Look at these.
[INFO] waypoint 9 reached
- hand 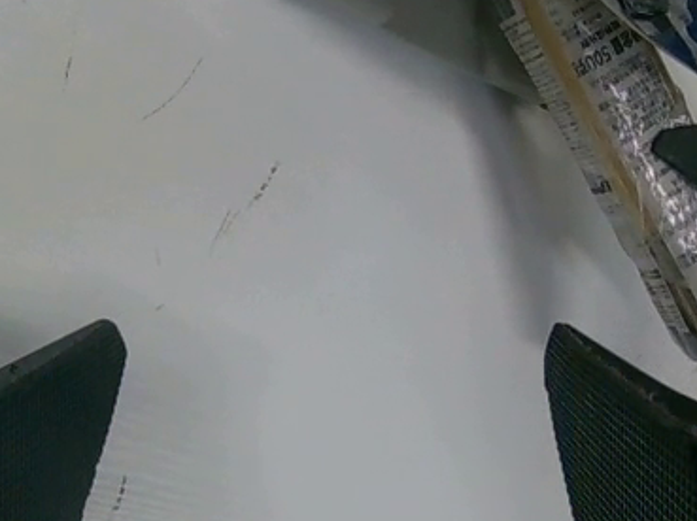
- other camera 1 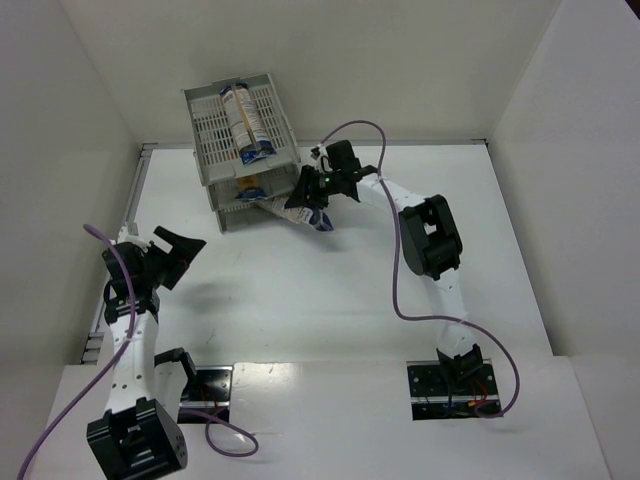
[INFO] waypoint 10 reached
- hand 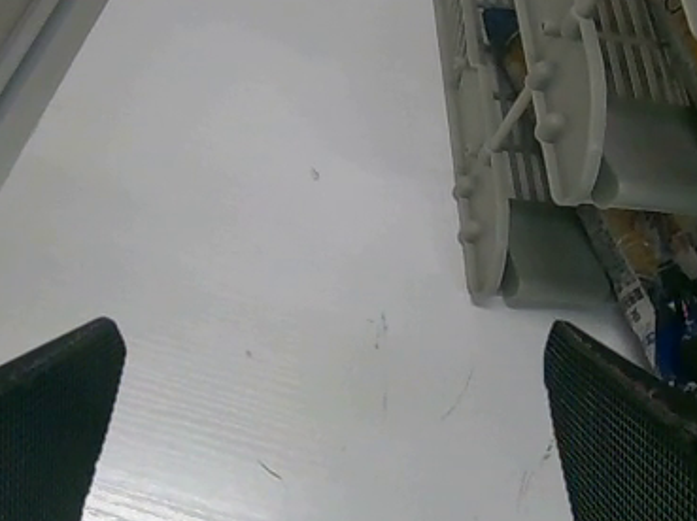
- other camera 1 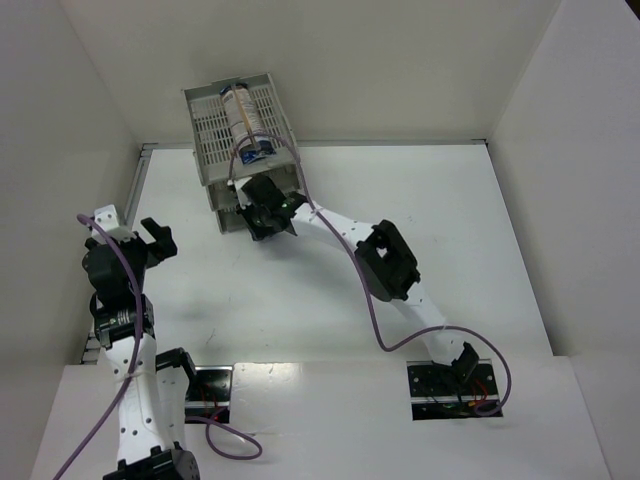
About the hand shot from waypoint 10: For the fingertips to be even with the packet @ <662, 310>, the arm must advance 0.15 m.
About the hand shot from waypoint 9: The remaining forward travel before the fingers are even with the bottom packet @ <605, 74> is 0.20 m.
